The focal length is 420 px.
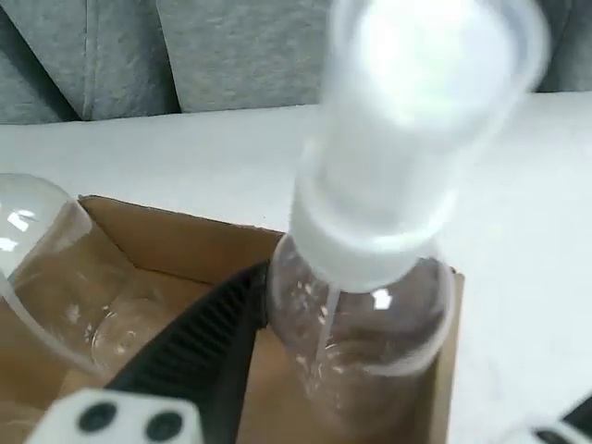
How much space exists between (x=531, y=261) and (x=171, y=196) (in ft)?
0.631

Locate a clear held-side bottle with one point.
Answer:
(370, 324)

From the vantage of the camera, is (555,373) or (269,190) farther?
(269,190)

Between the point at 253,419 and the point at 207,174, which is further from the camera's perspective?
the point at 207,174

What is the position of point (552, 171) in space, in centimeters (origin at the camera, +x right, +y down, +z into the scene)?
(13.2, -2.7, 22.3)

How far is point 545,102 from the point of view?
25.6 centimetres

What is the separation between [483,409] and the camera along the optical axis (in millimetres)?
156

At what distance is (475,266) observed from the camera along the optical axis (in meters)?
0.193

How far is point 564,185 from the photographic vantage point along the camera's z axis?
0.216 meters

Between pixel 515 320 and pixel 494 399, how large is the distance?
0.116 ft

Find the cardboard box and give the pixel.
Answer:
(186, 245)

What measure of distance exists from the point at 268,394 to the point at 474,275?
10.5 centimetres

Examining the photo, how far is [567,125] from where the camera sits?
9.52 inches

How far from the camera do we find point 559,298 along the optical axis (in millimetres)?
179

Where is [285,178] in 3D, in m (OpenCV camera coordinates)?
(-0.011, -0.025, 0.242)

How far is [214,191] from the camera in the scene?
0.243 meters

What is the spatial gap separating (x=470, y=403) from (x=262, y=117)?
202 mm

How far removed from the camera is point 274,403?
169mm
